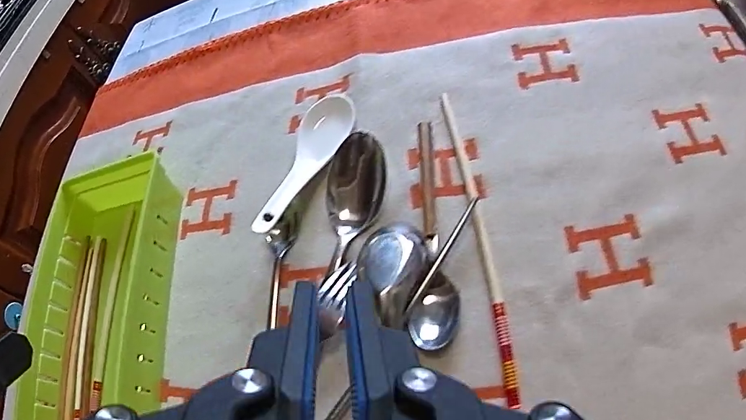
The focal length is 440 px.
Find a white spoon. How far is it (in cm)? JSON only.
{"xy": [329, 120], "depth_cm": 32.3}
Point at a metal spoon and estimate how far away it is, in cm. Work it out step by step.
Position in the image: (357, 172)
Endpoints: (326, 201), (381, 204)
Size in the image = sqrt((381 - 326)^2 + (204 - 201)^2) = 55 px
Actual size: about 3.5 cm
Depth = focal length * actual size / size in the image = 440 * 3.5 / 55 = 28.0 cm
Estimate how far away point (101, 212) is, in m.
0.362
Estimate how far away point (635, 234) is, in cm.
20.4
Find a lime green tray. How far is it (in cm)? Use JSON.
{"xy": [93, 204], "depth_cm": 35.8}
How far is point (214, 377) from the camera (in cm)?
24.9
